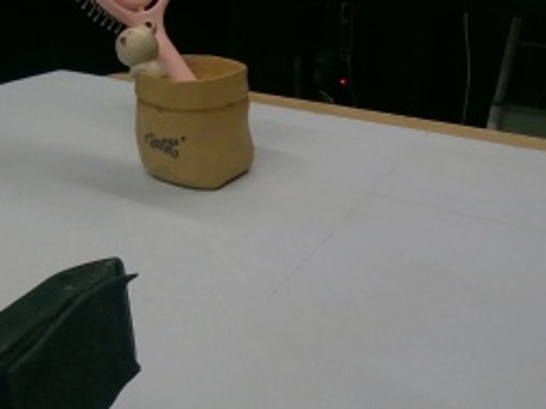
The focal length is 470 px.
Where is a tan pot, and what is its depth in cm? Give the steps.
Position in the image: (190, 114)
Endpoints: (135, 128), (246, 118)
Size in pixels = sqrt((246 - 135)^2 + (128 - 118)^2) = 111 px
Physical size ≈ 7.7 cm
Depth = focal length * physical size / size in pixels = 470 * 7.7 / 111 = 32.6 cm
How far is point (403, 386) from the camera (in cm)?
19.2
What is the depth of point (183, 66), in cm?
32.5
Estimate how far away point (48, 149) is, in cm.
39.9
